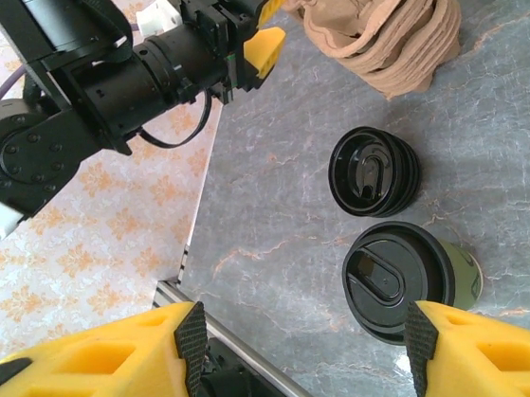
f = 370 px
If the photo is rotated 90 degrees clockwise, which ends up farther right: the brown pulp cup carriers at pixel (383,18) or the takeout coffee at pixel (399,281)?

the brown pulp cup carriers

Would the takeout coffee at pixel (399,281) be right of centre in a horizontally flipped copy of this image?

no

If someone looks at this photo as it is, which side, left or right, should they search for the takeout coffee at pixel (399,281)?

right

